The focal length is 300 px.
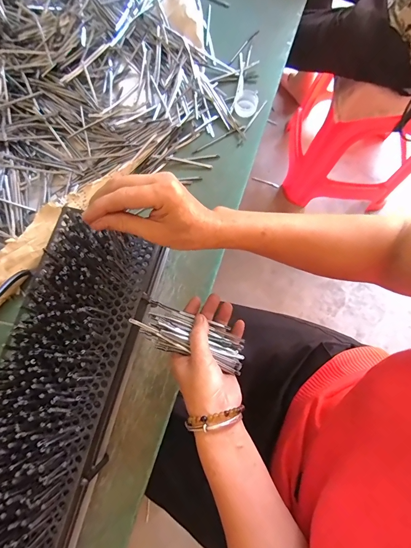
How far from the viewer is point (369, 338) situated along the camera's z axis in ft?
3.46

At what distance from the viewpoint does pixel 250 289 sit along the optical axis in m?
1.08

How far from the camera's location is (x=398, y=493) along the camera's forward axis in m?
0.21

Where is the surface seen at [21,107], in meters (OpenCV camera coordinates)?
(-0.316, -0.285, 0.509)

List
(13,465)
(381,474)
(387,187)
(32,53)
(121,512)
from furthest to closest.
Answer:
(387,187) → (32,53) → (121,512) → (13,465) → (381,474)

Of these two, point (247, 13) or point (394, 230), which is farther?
point (247, 13)

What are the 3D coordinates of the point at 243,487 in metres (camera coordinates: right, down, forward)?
(0.036, 0.203, 0.283)

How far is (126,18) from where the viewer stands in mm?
553

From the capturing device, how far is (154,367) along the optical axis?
44.2 cm

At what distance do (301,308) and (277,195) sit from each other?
0.45 m

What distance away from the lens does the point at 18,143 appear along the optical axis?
501 millimetres

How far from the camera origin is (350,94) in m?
0.72

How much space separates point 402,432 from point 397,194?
183.5 centimetres

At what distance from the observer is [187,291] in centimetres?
45.6

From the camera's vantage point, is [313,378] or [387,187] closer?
[313,378]

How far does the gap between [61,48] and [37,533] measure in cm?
69.8

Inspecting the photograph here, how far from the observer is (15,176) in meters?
0.48

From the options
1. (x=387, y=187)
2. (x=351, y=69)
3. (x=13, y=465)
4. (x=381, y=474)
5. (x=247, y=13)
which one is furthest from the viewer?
(x=387, y=187)

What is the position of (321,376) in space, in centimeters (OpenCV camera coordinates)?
(17.0, 15.0, 43.6)

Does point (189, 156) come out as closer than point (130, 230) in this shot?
No

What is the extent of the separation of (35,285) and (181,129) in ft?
1.16

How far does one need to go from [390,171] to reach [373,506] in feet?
4.72

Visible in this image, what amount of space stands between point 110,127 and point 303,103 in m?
1.03
